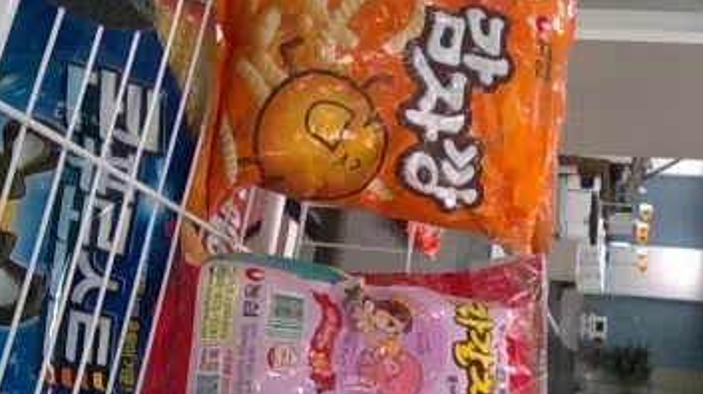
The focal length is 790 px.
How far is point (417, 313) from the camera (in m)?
0.426
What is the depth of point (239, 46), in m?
0.434
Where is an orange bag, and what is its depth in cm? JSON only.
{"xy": [409, 102], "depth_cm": 44.7}
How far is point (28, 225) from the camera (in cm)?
41.8
